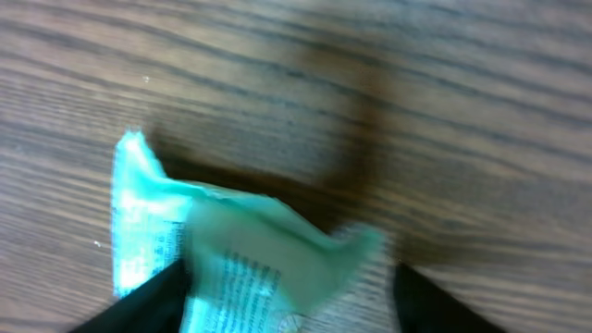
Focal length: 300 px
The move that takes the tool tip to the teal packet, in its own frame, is 6 millimeters left, 8 millimeters up and 5 millimeters back.
